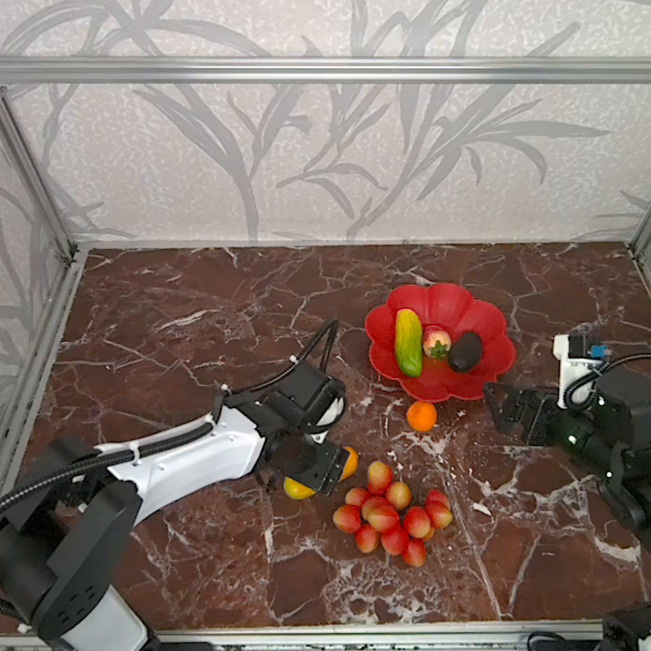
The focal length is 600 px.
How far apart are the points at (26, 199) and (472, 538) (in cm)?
97.0
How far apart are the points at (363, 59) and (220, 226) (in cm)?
45.9
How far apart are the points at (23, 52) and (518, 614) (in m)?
1.104
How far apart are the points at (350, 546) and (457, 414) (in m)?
0.281
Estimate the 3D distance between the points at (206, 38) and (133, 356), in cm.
54.8
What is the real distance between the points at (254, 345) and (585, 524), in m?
0.601
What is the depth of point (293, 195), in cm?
118.5
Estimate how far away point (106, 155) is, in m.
1.107
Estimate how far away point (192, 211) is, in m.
1.220
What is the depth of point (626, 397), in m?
0.616
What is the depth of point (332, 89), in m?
1.015
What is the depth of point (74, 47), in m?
0.947
